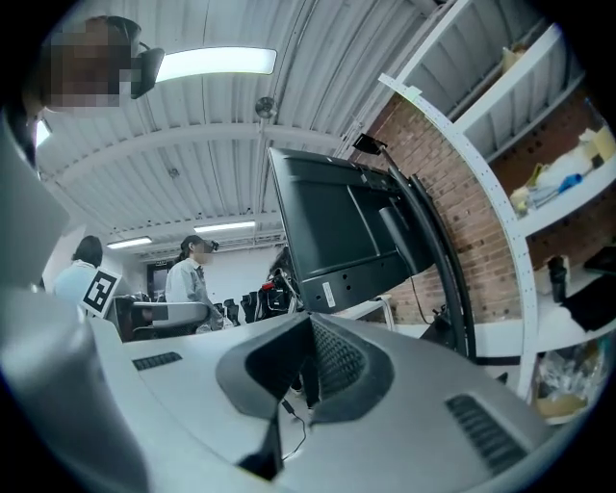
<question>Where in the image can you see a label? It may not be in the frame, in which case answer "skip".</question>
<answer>(328, 295)</answer>
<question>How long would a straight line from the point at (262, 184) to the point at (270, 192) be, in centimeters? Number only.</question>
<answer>29</answer>
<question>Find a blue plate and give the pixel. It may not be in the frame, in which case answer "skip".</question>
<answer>skip</answer>
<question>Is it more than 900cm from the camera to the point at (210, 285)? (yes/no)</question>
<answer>No</answer>
